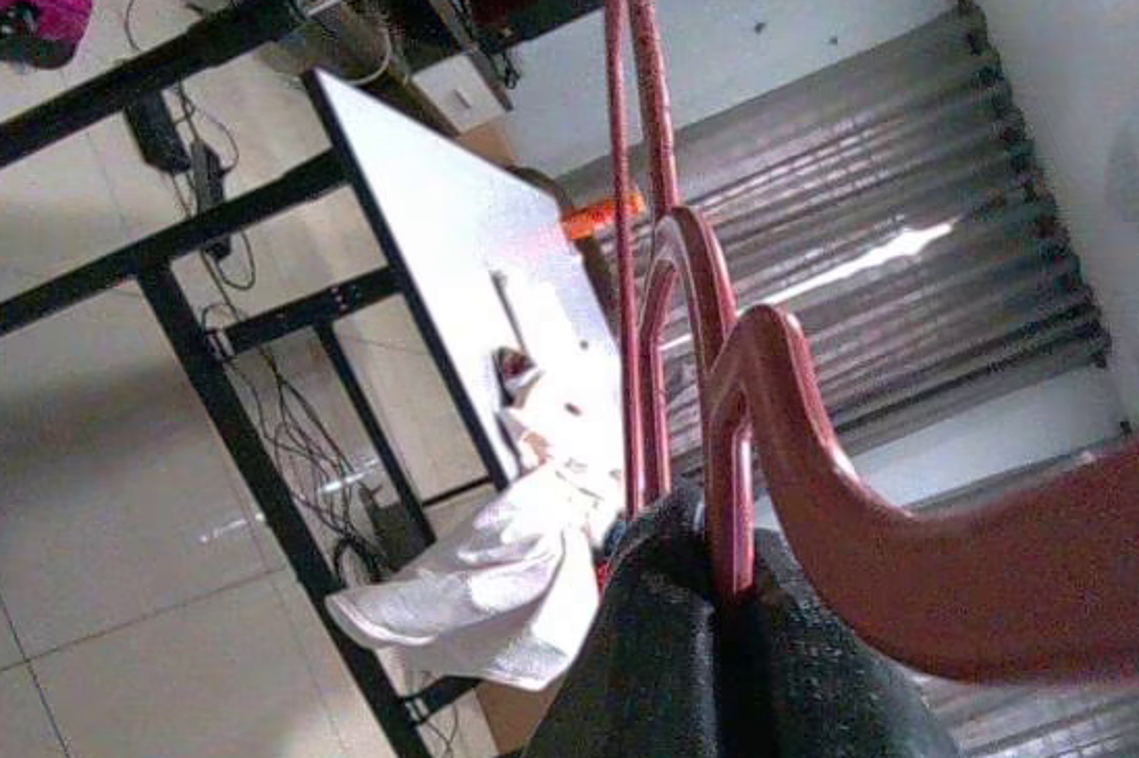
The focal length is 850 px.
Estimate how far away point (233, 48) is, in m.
0.569
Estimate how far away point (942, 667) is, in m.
0.060
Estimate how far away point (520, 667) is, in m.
0.730
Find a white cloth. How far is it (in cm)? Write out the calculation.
Pixel: (497, 601)
Endpoints: (449, 535), (544, 686)
Apparent span = √((544 - 449)² + (686 - 535)²) = 178 px
Physical span ≈ 15.7 cm
Depth = focal length · physical span / apparent span = 850 · 15.7 / 178 = 75.0 cm
